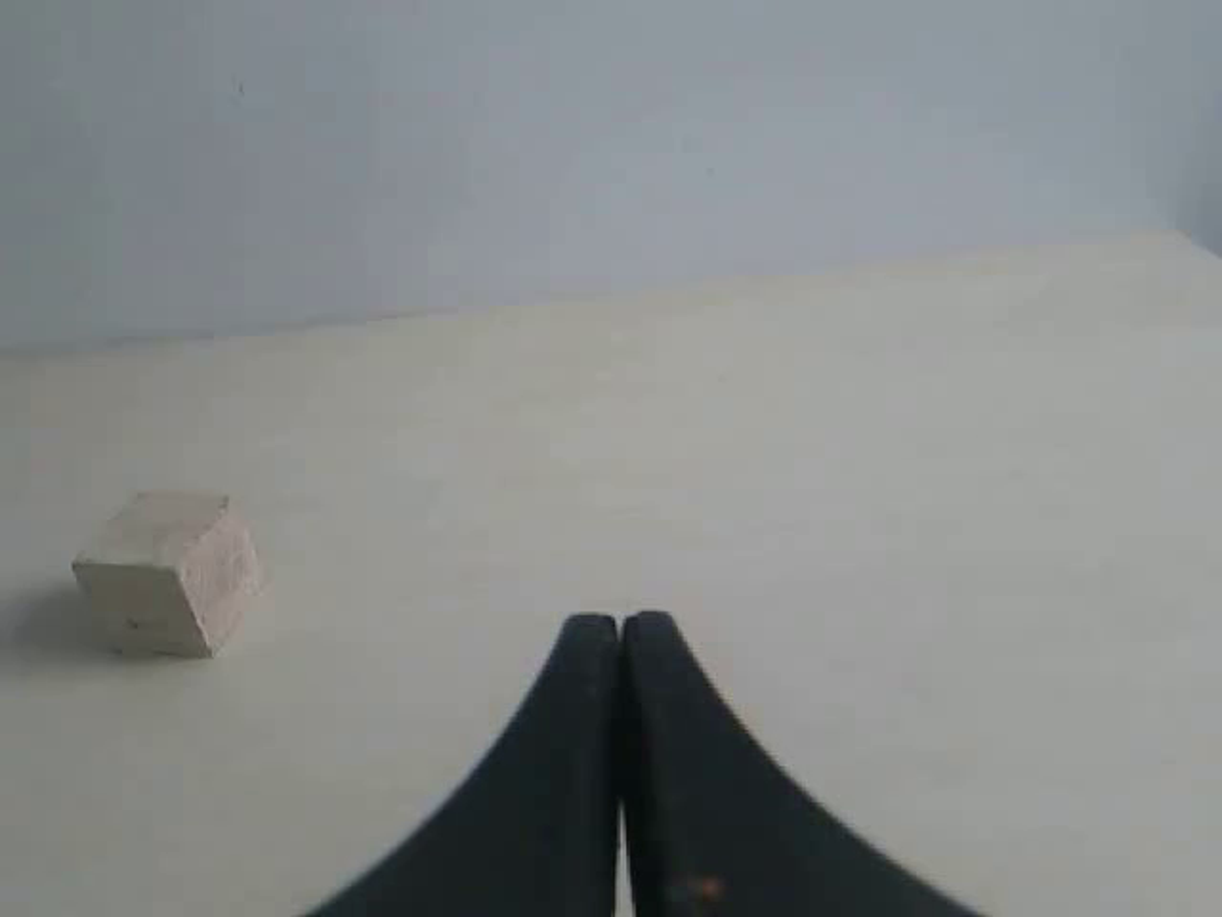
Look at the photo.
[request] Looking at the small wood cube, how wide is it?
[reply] 7.4 cm
